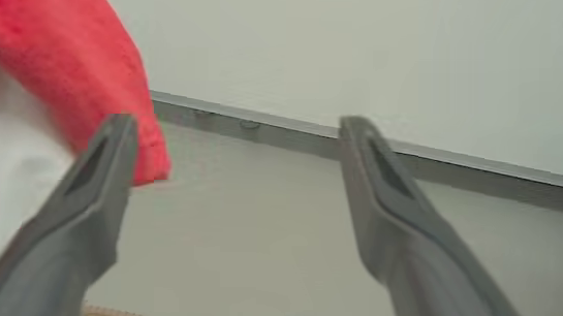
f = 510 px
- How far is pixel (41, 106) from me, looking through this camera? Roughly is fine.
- About 16 cm.
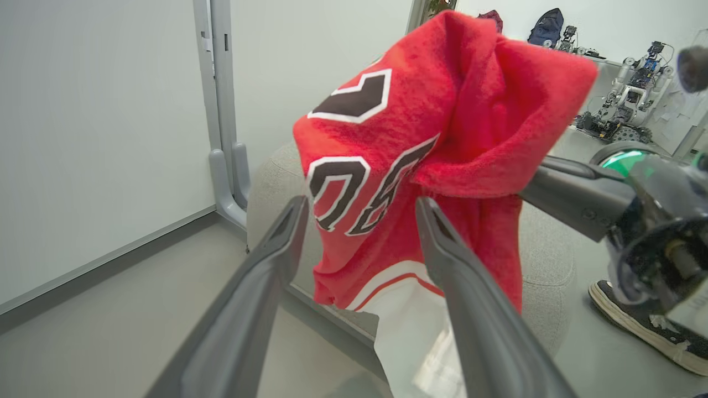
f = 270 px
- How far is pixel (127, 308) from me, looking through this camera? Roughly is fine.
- About 52 cm.
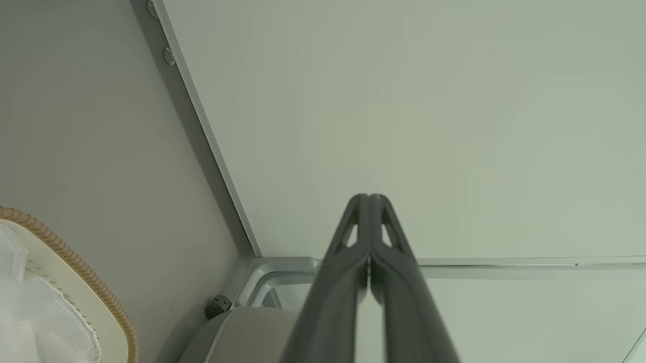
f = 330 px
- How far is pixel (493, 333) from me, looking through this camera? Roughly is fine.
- About 96 cm.
